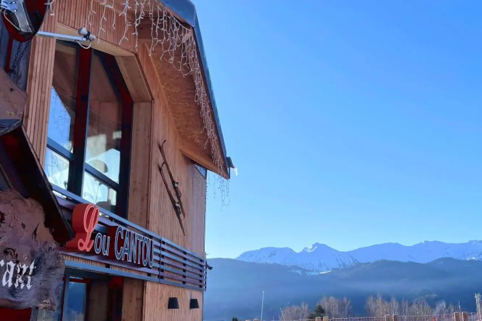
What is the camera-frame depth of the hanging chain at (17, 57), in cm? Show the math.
Edge pixels: (21, 42), (16, 79)
True size across the line of sight ~ 24.6 cm
Size in pixels = sqrt((21 - 16)**2 + (79 - 42)**2) = 37 px
Focal length ~ 480 px
Depth = focal length * true size / size in pixels = 480 * 24.6 / 37 = 319.1 cm
